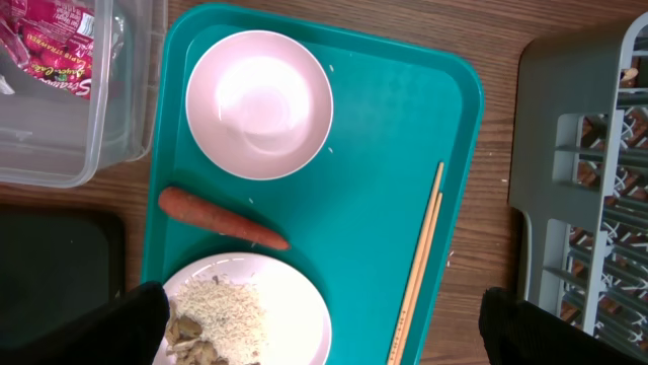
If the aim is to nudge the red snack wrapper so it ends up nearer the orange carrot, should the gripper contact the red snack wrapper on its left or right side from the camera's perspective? Left
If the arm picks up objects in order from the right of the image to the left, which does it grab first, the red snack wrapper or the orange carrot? The orange carrot
